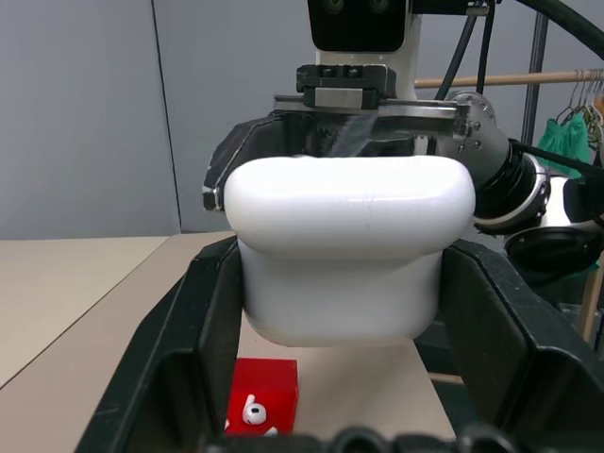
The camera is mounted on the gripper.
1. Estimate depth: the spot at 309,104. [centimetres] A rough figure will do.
15 centimetres.
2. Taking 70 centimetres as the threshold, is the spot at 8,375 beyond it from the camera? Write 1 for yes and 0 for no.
0
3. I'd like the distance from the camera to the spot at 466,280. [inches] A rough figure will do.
3 inches.
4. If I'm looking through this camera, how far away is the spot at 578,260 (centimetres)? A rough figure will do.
29 centimetres.
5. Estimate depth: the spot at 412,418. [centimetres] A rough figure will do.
28 centimetres.
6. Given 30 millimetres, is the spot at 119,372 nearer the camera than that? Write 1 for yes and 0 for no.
0
